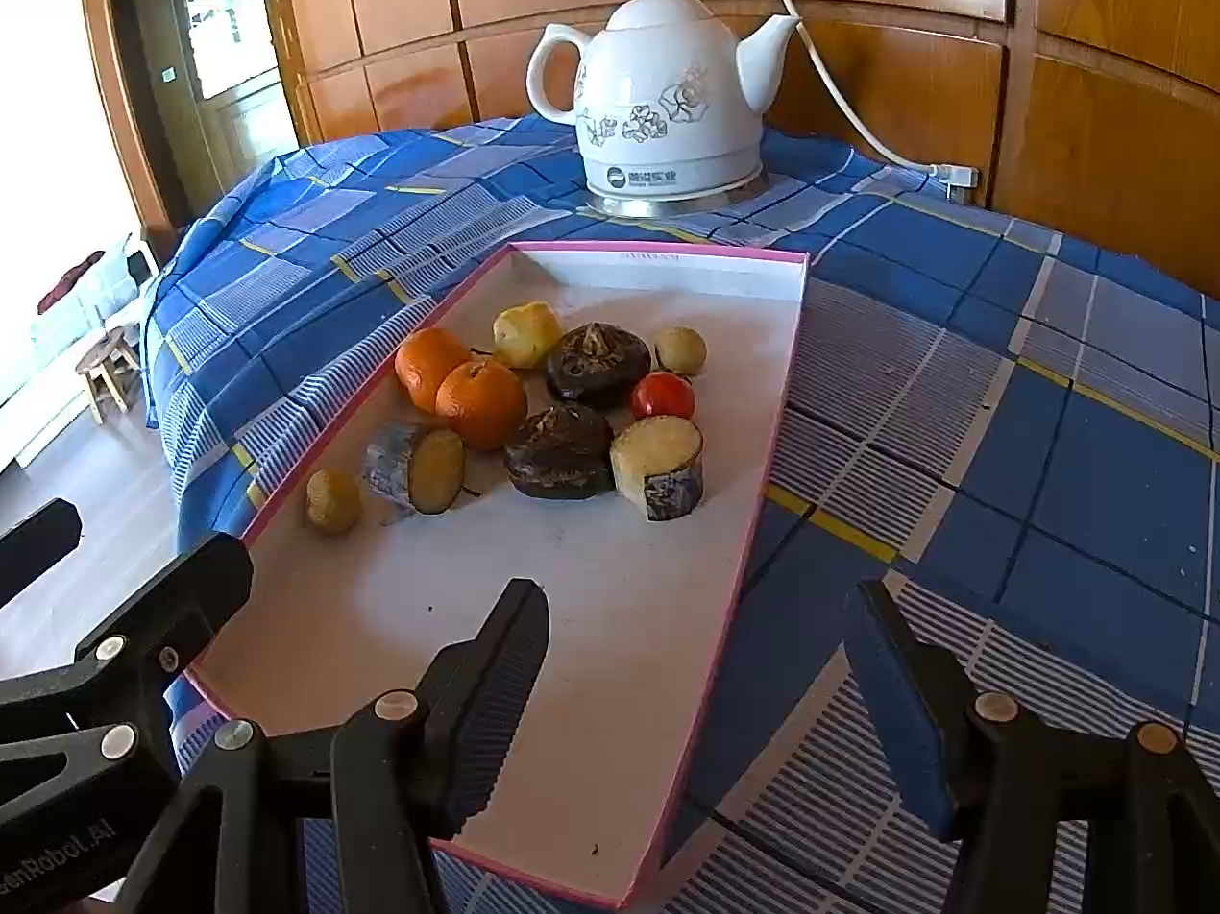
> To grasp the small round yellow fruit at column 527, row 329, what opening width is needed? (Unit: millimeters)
approximately 34mm
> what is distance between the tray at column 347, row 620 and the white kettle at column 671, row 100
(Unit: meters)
approximately 0.377m
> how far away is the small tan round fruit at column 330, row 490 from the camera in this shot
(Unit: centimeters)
approximately 20.7cm
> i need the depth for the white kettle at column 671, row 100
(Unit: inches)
approximately 14.7in
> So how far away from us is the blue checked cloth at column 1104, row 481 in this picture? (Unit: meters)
approximately 0.224m
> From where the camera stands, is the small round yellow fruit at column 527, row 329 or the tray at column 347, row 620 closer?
the tray
